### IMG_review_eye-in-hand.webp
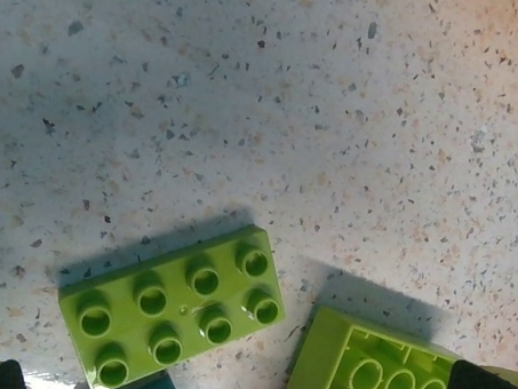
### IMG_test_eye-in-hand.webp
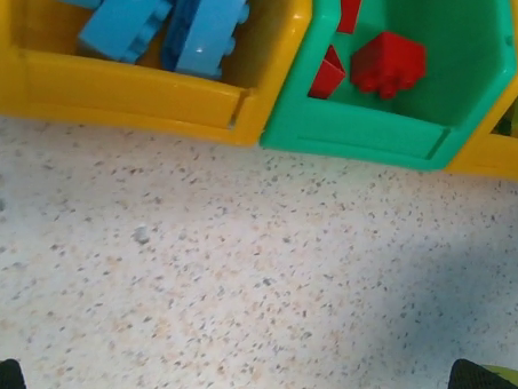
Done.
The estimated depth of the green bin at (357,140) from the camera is 23.4 cm.
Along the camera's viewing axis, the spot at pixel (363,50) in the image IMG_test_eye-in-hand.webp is 27.8 cm out.
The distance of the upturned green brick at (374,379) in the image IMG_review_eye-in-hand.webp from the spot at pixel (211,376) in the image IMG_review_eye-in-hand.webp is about 5.4 cm.
